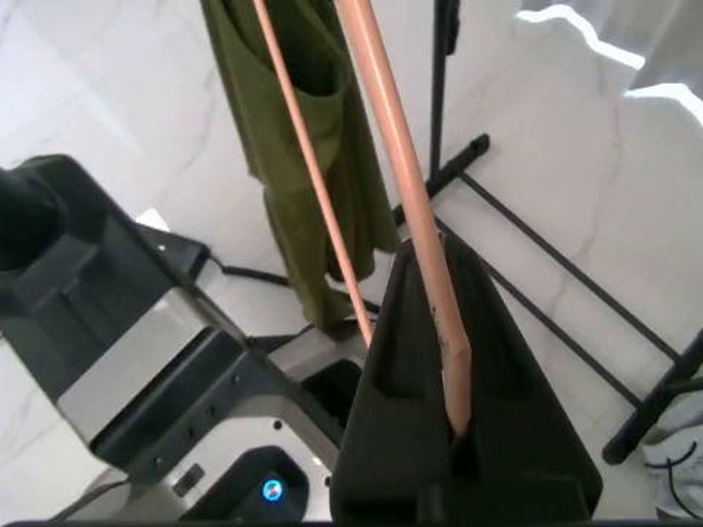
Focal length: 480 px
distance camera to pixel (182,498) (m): 0.400
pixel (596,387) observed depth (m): 1.004
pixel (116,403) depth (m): 0.422
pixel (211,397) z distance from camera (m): 0.434
